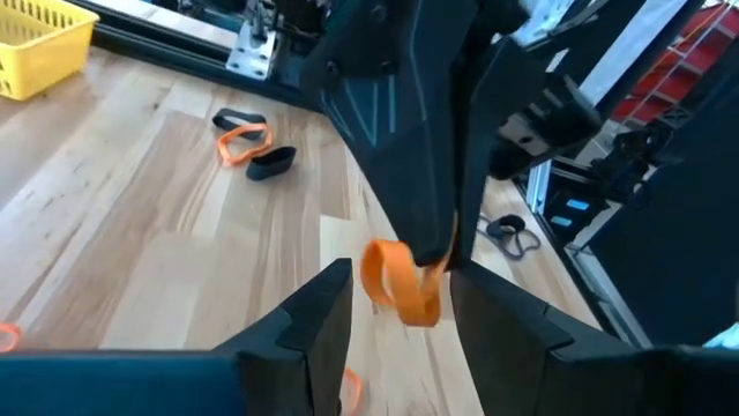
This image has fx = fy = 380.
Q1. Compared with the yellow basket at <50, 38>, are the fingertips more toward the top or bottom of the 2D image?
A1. bottom

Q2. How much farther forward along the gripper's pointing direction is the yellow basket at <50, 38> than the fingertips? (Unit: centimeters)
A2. 24.8 cm

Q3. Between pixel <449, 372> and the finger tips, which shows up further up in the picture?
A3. the finger tips

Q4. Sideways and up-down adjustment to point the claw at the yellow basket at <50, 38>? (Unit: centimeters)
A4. 28.4 cm to the left / 8.6 cm up

